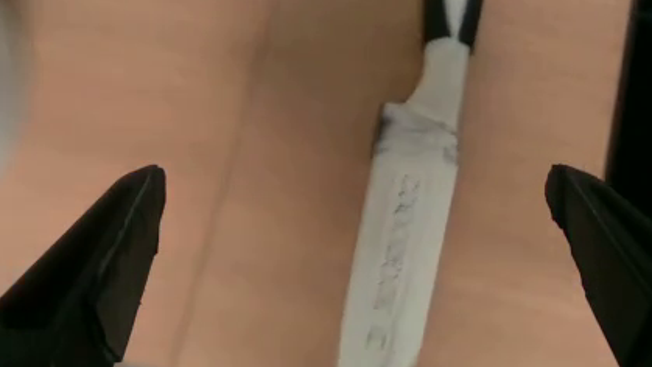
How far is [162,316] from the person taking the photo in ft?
0.852

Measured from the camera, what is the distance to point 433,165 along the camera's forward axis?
0.261 metres

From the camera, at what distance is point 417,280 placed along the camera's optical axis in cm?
25.2

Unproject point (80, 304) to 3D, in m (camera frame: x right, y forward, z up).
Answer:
(-0.040, 0.081, -0.020)

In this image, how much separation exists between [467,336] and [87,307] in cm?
21.5

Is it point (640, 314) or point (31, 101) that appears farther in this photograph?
point (31, 101)

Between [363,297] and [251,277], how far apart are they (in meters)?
0.059

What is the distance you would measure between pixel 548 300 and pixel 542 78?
0.397 ft

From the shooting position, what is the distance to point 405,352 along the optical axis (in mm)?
248

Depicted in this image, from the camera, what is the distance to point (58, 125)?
0.915 ft

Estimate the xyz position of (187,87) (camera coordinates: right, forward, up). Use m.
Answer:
(-0.078, 0.283, 0.054)

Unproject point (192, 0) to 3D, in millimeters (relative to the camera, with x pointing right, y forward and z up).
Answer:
(-78, 293, 106)

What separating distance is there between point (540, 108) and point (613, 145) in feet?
0.143

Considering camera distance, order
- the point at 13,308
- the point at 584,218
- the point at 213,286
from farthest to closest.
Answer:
the point at 213,286, the point at 584,218, the point at 13,308

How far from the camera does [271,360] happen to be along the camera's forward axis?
256mm

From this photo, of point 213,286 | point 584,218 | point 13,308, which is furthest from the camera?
point 213,286

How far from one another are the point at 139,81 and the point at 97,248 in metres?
0.213

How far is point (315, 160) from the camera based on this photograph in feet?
0.900

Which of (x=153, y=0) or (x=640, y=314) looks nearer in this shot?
(x=640, y=314)

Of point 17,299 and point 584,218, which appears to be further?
point 584,218

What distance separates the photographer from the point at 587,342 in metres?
0.256

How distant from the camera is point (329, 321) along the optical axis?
259 mm
